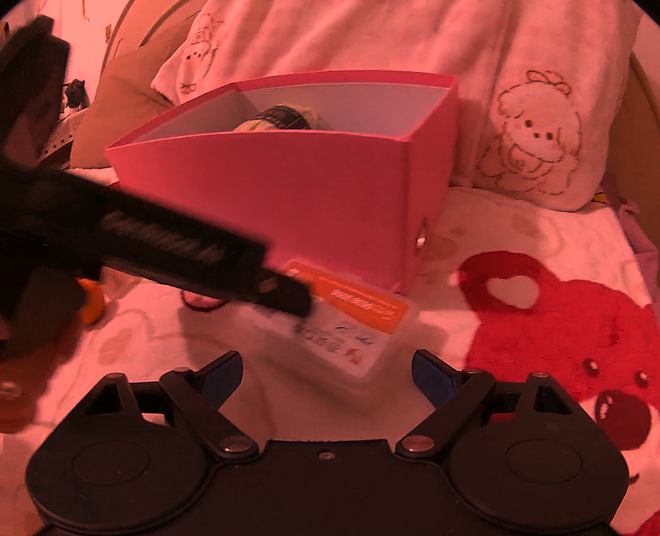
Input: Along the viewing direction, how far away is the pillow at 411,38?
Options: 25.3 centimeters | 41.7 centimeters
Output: 25.3 centimeters
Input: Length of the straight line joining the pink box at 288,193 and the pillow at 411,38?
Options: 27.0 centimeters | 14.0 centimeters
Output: 27.0 centimeters
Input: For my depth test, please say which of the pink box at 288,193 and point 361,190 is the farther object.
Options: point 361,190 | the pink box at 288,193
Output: the pink box at 288,193
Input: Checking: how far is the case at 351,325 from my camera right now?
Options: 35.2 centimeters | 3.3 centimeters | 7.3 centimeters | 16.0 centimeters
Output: 16.0 centimeters
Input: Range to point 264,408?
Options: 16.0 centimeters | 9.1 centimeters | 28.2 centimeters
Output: 16.0 centimeters
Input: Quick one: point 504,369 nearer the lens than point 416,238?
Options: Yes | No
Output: Yes
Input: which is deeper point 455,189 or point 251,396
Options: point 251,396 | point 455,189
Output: point 455,189
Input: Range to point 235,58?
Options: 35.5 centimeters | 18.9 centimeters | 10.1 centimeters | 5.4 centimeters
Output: 35.5 centimeters
